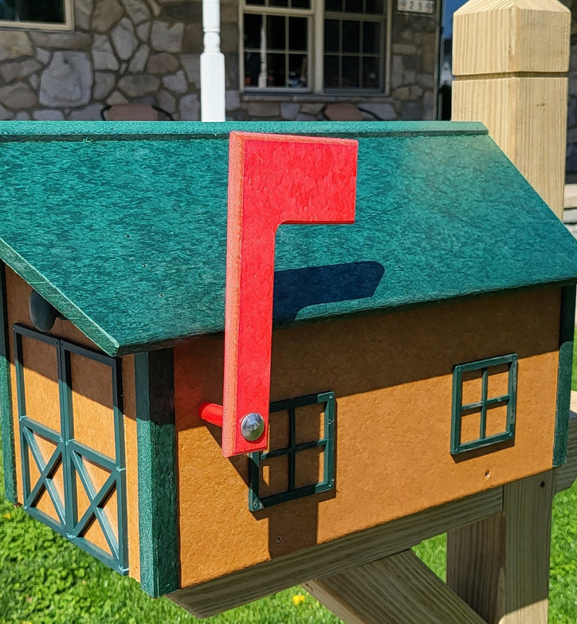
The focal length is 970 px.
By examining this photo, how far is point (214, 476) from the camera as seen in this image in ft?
3.29

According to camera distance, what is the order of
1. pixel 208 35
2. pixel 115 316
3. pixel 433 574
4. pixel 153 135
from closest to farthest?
pixel 115 316 → pixel 153 135 → pixel 433 574 → pixel 208 35

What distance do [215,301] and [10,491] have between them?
54 cm

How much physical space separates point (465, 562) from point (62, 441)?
723mm

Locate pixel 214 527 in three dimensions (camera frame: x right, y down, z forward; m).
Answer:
(-0.08, 0.22, 1.01)

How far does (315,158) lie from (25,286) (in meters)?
0.45

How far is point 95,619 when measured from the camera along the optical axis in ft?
9.89

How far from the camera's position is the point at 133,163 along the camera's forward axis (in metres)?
1.00

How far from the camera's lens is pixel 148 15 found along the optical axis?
29.4ft

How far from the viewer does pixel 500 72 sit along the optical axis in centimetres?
138

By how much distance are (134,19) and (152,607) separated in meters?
6.90

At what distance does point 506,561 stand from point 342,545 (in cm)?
40

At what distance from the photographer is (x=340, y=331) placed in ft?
3.55

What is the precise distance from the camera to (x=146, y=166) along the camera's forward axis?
1004 mm

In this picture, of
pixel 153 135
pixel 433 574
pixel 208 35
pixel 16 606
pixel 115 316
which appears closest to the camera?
pixel 115 316

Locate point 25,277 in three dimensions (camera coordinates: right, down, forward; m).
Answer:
(-0.24, -0.03, 0.86)

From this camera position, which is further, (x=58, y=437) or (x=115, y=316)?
(x=58, y=437)

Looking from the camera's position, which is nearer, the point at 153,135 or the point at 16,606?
the point at 153,135

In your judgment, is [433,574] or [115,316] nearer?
[115,316]

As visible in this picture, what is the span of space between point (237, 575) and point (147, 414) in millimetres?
253

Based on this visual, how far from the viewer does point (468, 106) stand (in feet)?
4.68

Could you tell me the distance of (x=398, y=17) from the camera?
10830mm

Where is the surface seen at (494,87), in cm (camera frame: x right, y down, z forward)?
(29, -32, 139)
